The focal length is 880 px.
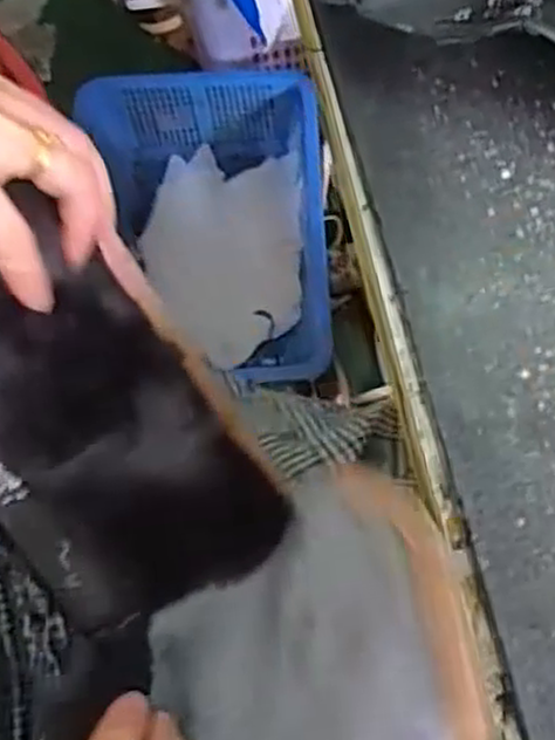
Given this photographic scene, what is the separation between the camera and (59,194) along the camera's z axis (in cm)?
36.3

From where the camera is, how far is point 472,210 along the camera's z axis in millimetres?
350

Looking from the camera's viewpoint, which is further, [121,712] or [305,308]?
[305,308]

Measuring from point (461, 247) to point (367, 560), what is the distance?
130mm

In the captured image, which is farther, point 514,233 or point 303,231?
point 303,231

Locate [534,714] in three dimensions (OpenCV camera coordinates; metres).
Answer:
(0.091, 0.121, 0.309)

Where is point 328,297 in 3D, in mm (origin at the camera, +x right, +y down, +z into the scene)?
(68, -94, 1124)

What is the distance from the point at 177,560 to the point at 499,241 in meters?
0.224

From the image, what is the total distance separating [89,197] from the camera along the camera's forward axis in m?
0.375

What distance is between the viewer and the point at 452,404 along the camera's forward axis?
1.086 ft

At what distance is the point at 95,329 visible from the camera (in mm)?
422

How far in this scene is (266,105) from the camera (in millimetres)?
1165

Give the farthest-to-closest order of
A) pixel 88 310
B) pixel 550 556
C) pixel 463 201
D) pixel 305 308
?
1. pixel 305 308
2. pixel 88 310
3. pixel 463 201
4. pixel 550 556

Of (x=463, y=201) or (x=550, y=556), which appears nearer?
(x=550, y=556)

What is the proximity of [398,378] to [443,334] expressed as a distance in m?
0.033

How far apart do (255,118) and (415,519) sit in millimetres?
945

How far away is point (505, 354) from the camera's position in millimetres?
335

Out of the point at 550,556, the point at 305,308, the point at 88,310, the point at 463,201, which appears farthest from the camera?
the point at 305,308

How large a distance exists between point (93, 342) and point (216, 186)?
84.9cm

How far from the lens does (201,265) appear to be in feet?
3.885

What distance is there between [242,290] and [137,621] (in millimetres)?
756

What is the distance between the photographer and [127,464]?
44.1 centimetres

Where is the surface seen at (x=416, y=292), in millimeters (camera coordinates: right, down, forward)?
(55, -31, 342)
